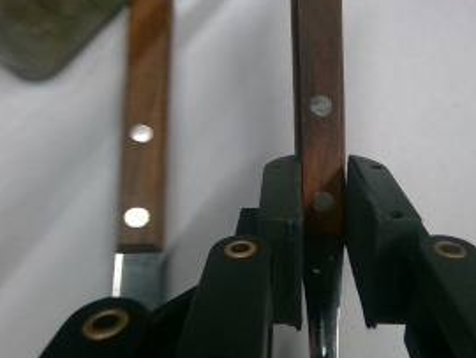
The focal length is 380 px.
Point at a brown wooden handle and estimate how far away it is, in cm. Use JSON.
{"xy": [150, 20], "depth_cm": 13.8}
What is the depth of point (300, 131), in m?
0.093
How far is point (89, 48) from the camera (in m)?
0.143
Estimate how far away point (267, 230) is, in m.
0.075
